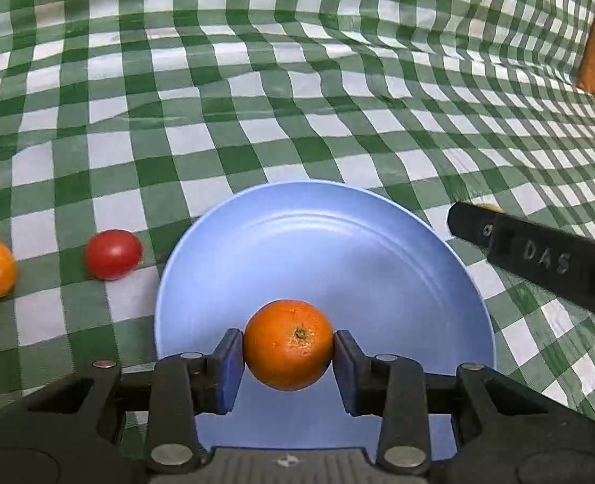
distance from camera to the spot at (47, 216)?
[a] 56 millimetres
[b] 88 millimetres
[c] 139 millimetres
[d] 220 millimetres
d
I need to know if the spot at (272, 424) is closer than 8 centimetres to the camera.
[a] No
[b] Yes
a
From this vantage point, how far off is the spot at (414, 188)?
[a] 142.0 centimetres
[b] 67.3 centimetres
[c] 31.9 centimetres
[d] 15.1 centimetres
c
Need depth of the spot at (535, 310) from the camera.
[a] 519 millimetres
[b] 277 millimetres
b
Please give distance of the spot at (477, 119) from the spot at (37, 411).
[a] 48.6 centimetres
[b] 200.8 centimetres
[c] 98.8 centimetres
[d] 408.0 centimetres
a
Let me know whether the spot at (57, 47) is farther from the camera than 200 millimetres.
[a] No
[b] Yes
b
